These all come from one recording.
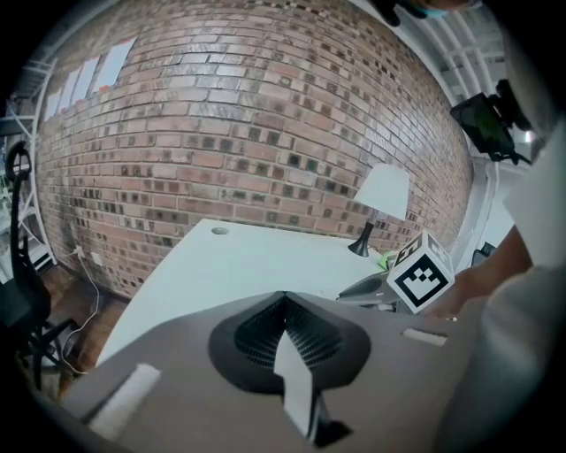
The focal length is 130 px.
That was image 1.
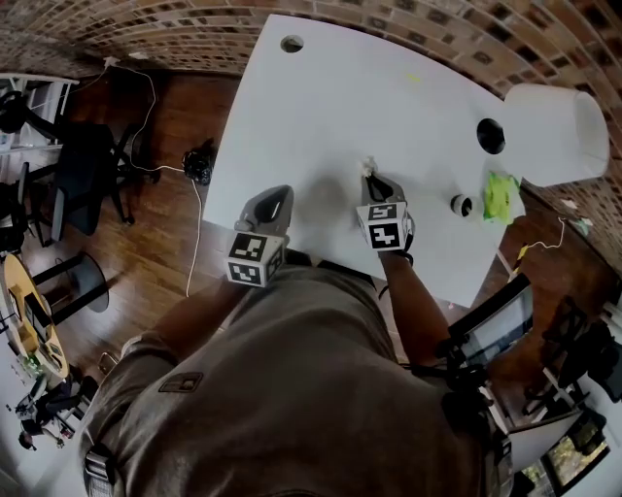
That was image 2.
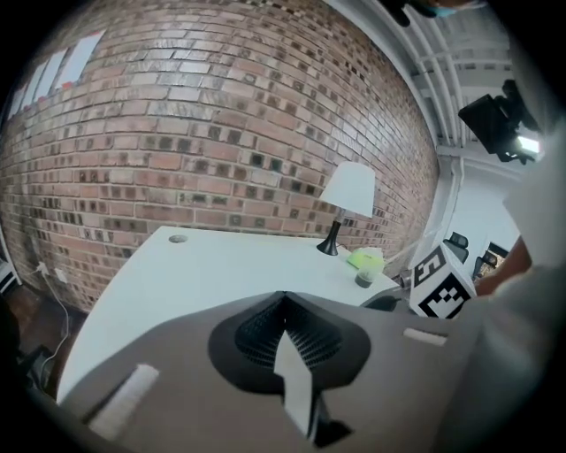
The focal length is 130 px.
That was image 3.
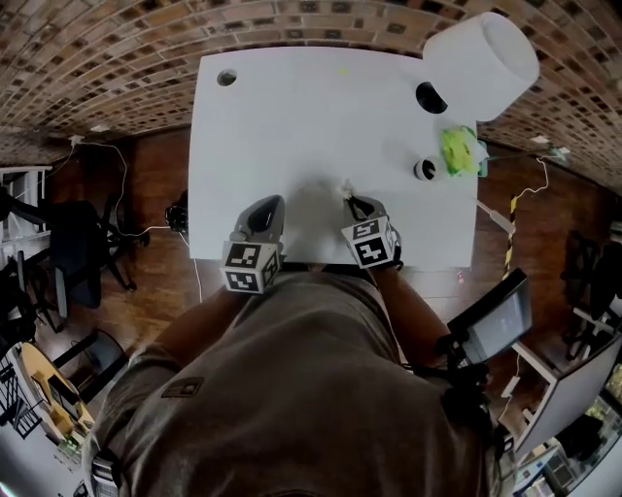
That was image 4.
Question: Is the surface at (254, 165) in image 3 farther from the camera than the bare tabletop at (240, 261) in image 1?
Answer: yes

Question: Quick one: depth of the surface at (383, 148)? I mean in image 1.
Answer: ~517 mm

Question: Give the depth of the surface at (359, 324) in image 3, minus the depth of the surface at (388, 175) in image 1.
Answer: -312 mm

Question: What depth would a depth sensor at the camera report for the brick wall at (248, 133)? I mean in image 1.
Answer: ~409 mm

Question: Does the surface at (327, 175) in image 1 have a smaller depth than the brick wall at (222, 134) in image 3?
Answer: no

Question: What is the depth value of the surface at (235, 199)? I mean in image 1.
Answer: ~490 mm

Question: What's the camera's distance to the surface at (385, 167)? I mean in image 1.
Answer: ~368 mm

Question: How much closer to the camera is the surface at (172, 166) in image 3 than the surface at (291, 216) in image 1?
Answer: 212 mm

